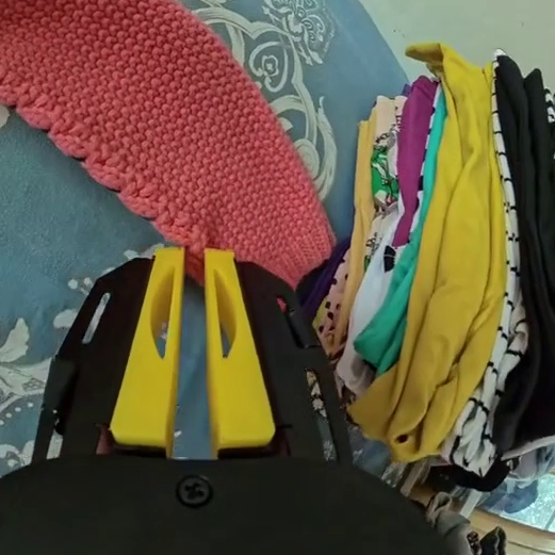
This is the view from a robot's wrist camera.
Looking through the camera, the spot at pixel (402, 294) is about 17.3 centimetres away.
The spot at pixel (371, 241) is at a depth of 23.0 centimetres.
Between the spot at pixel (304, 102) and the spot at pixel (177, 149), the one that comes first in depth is the spot at pixel (177, 149).
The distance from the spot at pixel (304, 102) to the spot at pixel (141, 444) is 26.4 centimetres.
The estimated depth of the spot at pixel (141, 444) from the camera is 5.5 centimetres.
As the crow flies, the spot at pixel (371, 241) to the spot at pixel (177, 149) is 15.9 centimetres.
